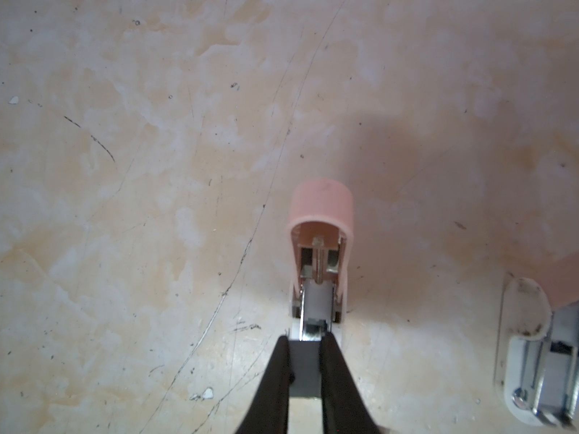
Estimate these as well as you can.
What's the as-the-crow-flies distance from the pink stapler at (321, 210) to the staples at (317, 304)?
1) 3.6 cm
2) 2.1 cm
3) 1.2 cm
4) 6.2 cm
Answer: 4) 6.2 cm
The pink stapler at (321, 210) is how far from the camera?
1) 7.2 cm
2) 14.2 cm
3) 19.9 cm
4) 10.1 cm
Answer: 1) 7.2 cm
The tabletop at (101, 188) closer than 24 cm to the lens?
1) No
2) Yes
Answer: 2) Yes
